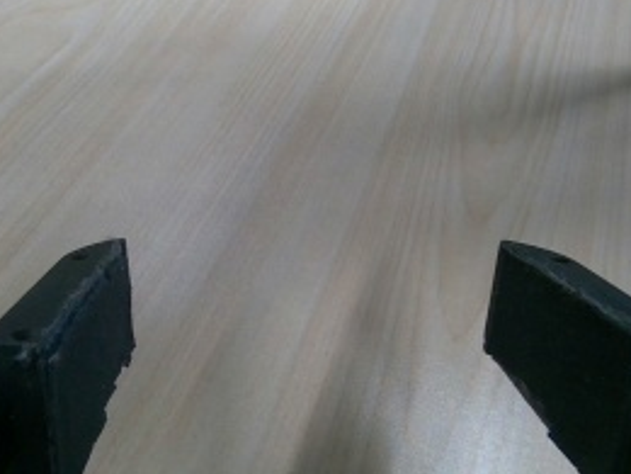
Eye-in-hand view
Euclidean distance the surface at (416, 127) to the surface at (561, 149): 53 mm
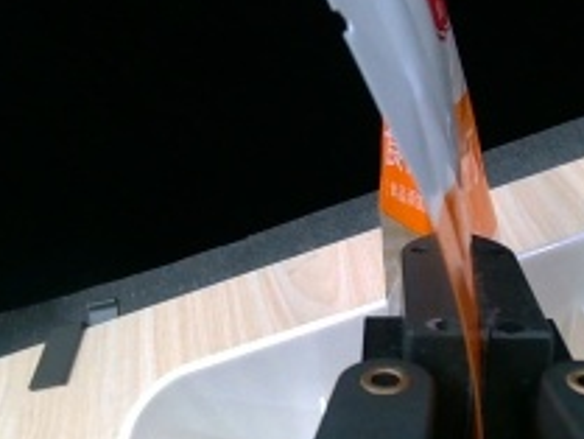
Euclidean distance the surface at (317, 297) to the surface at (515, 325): 286 mm
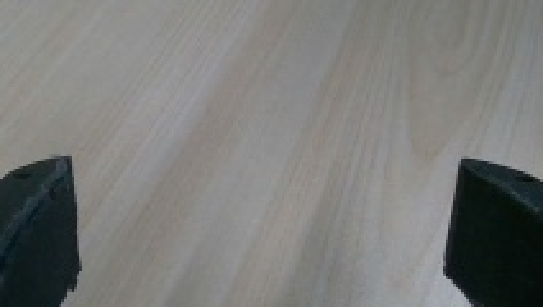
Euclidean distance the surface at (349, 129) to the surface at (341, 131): 3 mm
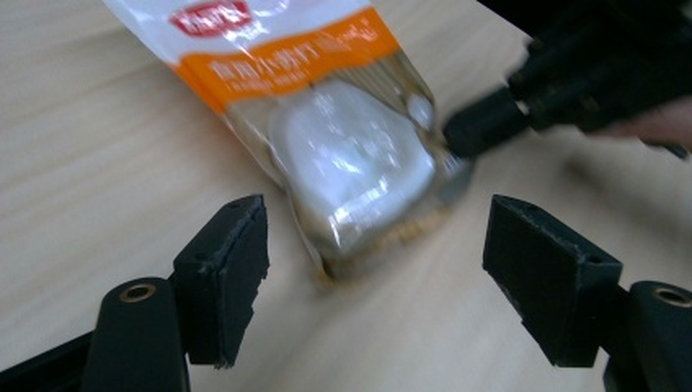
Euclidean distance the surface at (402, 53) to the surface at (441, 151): 74 mm
